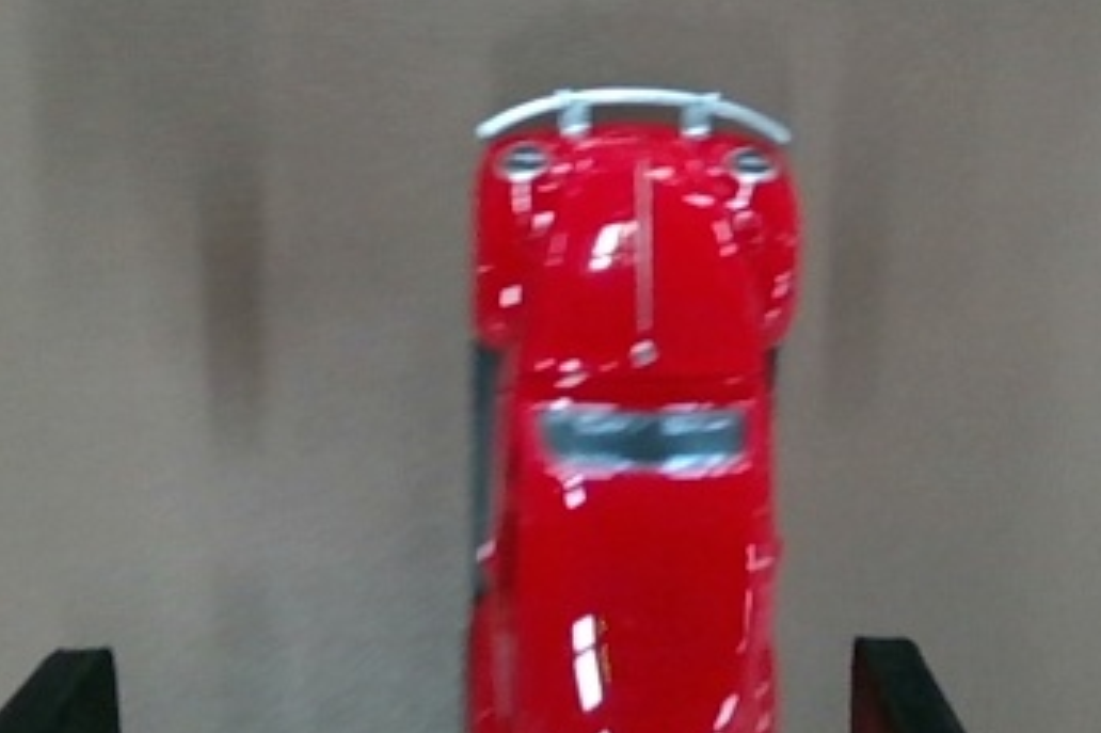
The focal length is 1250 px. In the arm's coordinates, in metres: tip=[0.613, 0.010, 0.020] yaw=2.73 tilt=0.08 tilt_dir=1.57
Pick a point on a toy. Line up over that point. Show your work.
Toy: at (635, 225)
Spot straight below the gripper: (492, 668)
Offset right in the picture ≈ 0.020 m
Offset up in the picture ≈ 0.059 m
Picture right, in the arm's axes = (cos(yaw), sin(yaw)) = (cos(2.73), sin(2.73)) = (-0.916, 0.400)
Picture up, in the arm's axes = (-sin(yaw), cos(yaw)) = (-0.400, -0.916)
Move = offset right · picture right + offset up · picture up = 0.020 · (-0.916, 0.400) + 0.059 · (-0.400, -0.916) = (-0.042, -0.046) m
Target = tip + move = (0.613, 0.010) + (-0.042, -0.046) = (0.571, -0.036) m
Distance to move = √((-0.042)² + (-0.046)²) = 0.062 m
Lined up before the move (within 0.02 m)? 0.062 ≥ 0.02, so no
